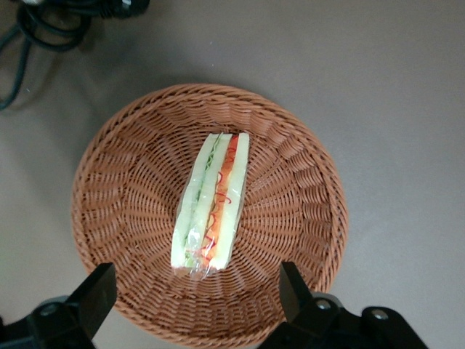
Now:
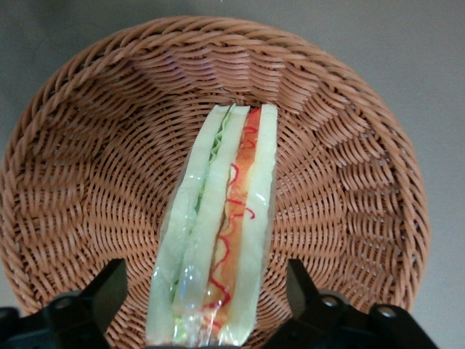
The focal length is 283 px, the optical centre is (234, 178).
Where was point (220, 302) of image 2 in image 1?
[210, 246]
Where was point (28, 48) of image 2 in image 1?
[86, 97]
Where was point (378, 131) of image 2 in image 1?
[309, 150]
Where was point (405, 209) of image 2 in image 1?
[330, 198]
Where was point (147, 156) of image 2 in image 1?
[165, 168]
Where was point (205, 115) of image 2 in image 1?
[203, 140]
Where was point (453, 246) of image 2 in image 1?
[379, 226]
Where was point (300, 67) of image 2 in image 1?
[259, 112]
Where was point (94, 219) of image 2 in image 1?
[129, 212]
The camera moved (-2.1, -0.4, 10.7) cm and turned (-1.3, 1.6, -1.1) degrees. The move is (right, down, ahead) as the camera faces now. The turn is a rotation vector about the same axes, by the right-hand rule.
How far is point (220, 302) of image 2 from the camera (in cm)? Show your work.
Match in image 1: (210, 246)
Lens distortion: small
Without the rotation = (210, 246) rotated by (1.3, -1.6, 1.1) degrees = (201, 239)
Parallax in y = 239 − 302 = -63 px
Pixels from centre = 239 − 178 = 61 px
Depth = (focal length × move down − pixels from centre × move ahead) ÷ parallax = (283 × (-0.4) − 61 × 10.7) ÷ (-63) = (-113.2 − 652.7) ÷ (-63) = -765.9 ÷ (-63) = 12.2 cm
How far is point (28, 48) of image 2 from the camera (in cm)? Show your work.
Match in image 1: (86, 97)
Lens distortion: small
Without the rotation = (86, 97) rotated by (1.3, -1.6, 1.1) degrees = (76, 86)
Parallax in x = 76 − 28 = 48 px
Pixels from centre = 76 − 234 = -158 px
Depth = (focal length × move right − pixels from centre × move ahead) ÷ parallax = (283 × (-2.1) − (-158) × 10.7) ÷ 48 = (-594.3 − (-1690.6)) ÷ 48 = 1096.3 ÷ 48 = 22.8 cm
